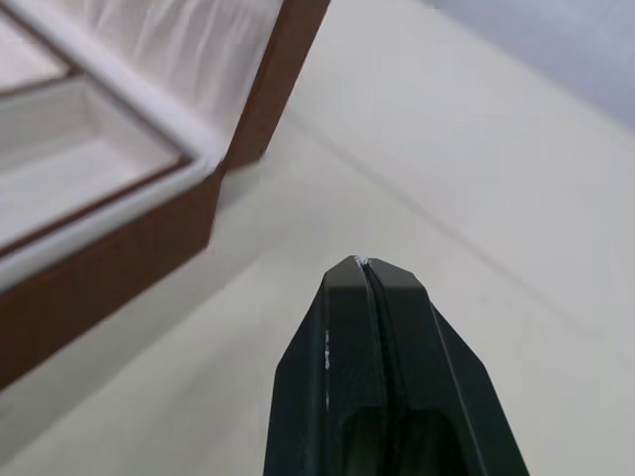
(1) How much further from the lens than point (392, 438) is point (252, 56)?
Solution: 0.111 m
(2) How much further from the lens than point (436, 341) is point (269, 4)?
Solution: 0.092 m
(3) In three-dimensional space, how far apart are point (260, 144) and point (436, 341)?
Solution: 0.143 m
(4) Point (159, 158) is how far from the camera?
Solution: 0.177 m
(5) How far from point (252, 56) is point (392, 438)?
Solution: 0.154 m
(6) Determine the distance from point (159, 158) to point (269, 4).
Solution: 0.074 m
